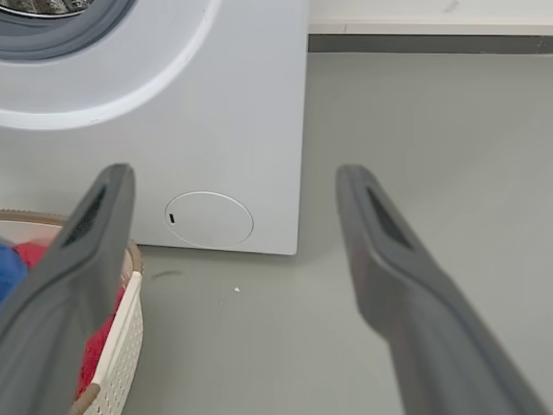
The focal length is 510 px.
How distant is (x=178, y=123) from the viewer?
1.784 ft

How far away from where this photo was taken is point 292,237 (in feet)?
2.216

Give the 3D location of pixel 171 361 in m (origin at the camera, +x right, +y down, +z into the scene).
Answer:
(-0.128, 0.183, 0.629)

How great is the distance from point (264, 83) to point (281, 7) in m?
0.082

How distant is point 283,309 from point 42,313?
0.618 m

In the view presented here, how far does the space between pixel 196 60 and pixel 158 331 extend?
35.2 centimetres

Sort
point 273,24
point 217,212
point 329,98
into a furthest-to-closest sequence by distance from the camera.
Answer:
1. point 329,98
2. point 217,212
3. point 273,24

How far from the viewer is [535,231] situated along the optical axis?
2.542 feet

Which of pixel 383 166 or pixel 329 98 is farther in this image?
pixel 329 98

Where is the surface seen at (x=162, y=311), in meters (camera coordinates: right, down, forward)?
(-0.150, 0.134, 0.675)

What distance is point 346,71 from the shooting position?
3.528 ft

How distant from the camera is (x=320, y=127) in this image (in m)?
0.939

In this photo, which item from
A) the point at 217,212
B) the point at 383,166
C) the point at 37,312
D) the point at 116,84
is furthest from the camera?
the point at 383,166

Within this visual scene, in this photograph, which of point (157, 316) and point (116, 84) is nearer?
point (116, 84)

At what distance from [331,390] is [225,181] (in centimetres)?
26.5

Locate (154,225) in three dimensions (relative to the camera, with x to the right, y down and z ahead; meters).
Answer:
(-0.163, 0.023, 0.671)

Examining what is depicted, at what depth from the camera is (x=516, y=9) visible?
3.398 ft

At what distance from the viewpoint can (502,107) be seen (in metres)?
0.980

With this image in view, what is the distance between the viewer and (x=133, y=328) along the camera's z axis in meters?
0.515

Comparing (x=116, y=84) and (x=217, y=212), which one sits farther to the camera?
(x=217, y=212)

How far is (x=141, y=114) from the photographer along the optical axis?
21.06 inches

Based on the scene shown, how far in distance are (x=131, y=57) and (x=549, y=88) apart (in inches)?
33.63

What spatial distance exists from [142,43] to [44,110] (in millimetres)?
157
